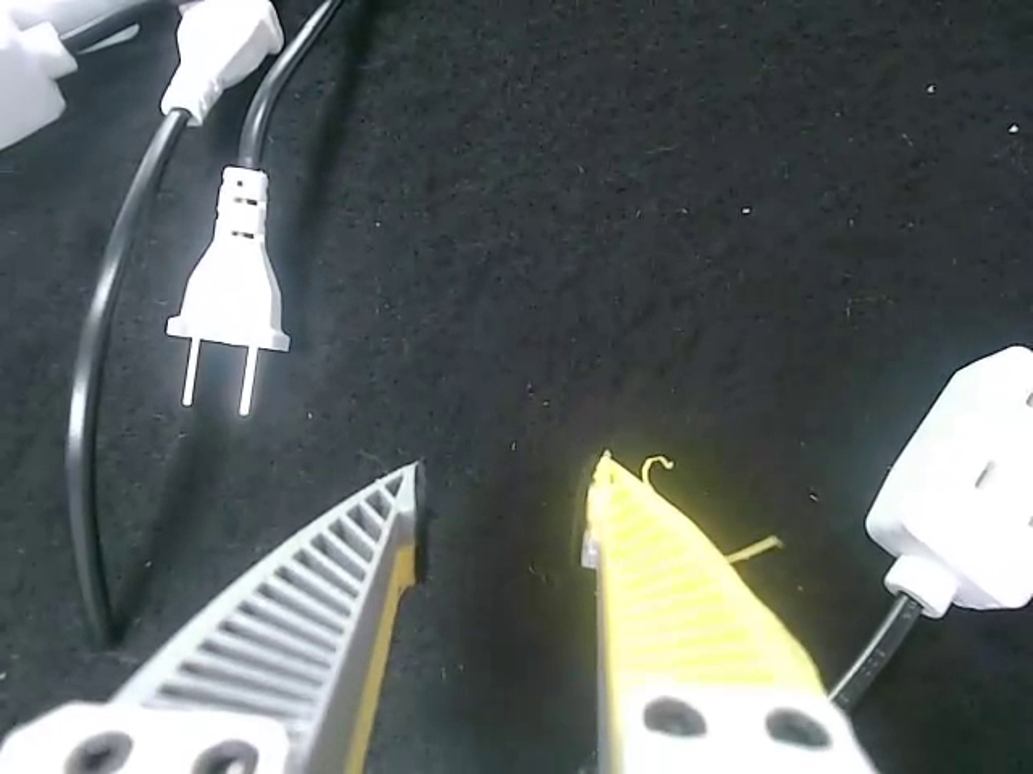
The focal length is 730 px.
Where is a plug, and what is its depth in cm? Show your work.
Position in the image: (953, 508)
Endpoints: (949, 381), (949, 605)
Span in the image = 605 − 381 = 224 px
Actual span ≈ 4.6 cm
Depth = focal length × actual span ÷ span in the image = 730 × 4.6 ÷ 224 = 15.0 cm
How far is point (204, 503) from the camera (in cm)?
15.7
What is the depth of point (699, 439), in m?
0.163
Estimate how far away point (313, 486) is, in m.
0.159
